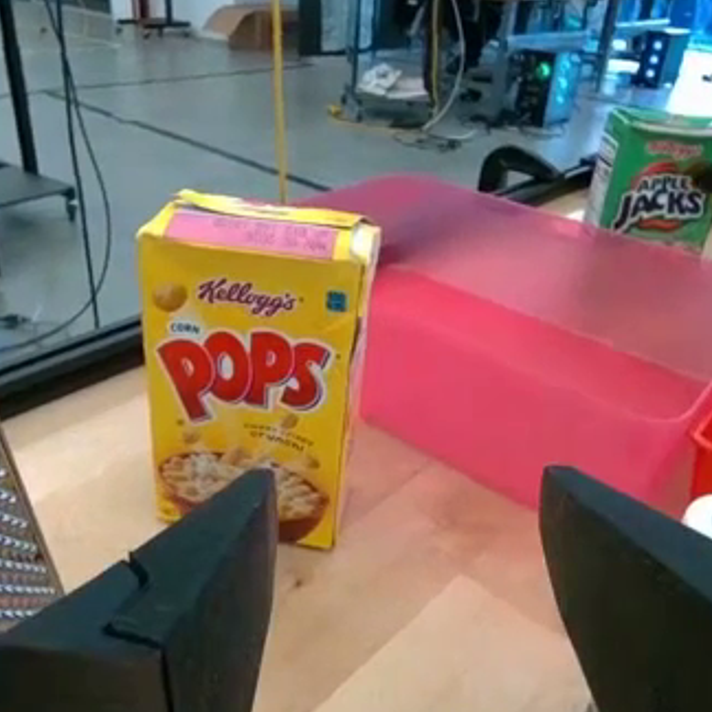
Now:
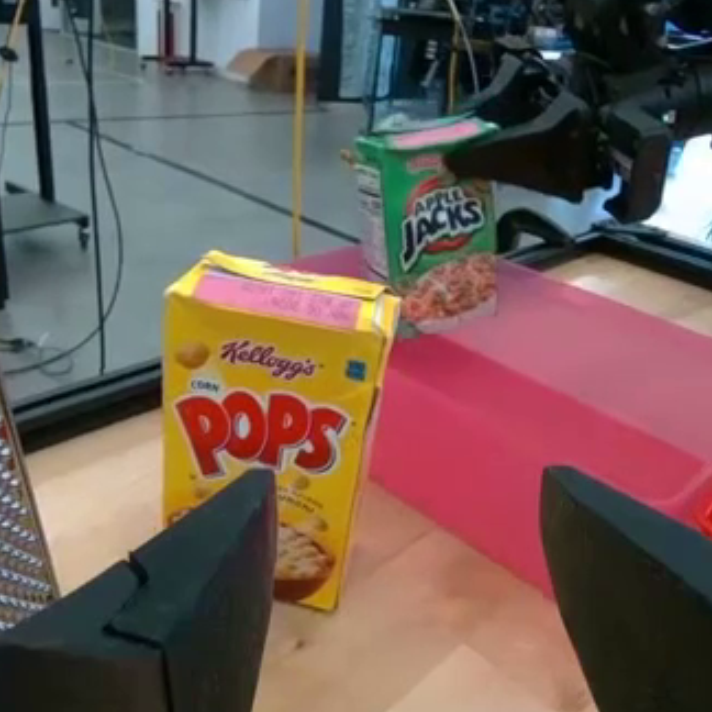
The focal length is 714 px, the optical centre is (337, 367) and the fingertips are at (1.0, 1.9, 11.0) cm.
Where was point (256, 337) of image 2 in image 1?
[232, 274]
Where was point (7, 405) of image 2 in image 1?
out of view
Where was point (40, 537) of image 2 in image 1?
[23, 498]
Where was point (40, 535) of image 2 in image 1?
[23, 496]
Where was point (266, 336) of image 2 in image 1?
[243, 272]
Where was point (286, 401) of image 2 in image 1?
[268, 338]
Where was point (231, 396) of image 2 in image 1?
[212, 337]
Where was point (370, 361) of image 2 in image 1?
[350, 291]
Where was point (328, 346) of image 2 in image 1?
[307, 278]
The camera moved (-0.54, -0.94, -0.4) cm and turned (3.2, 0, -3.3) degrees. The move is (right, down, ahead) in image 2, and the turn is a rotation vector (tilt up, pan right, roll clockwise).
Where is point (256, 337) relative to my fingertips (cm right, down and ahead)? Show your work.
In image 1: (232, 274)
Lens distortion: small
Without the rotation = (232, 274) rotated by (-3.2, 0, 3.3) degrees = (237, 308)
Disparity in y = 308 - 337 = -29 px
Pixels from centre = 308 - 367 = -59 px
Depth = (focal length · move down - pixels from centre · move ahead) / disparity = (714 · (-0.94) - (-59) · (-0.4)) / (-29) = (-671.16 - 23.6) / (-29) = -694.76 / (-29) = 24.0 cm
Right of the camera = (x - centre x) · depth / focal length = (256 - 337) · 24.0 / 714 = -2.7 cm
Down from the camera = (y - centre y) · depth / focal length = (337 - 367) · 24.0 / 714 = -1.0 cm
Offset = (right, down, depth) - fingertips = (-2.7, -1.0, 24.0) - (1.0, 1.9, 11.0) = (-3.7, -2.9, 13.0) cm
Would the fingertips close on that exact spot? no
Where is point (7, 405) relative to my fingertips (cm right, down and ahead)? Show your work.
In image 1: out of view, so can't triangulate
Estimated depth ≈ 12.8 cm
Right of the camera = (x - centre x) · depth / focal length = (7 - 337) · 12.8 / 714 = -5.9 cm
Down from the camera = (y - centre y) · depth / focal length = (405 - 367) · 12.8 / 714 = 0.7 cm
Offset = (right, down, depth) - fingertips = (-5.9, 0.7, 12.8) - (1.0, 1.9, 11.0) = (-6.9, -1.2, 1.8) cm
Would the fingertips close on that exact spot? no
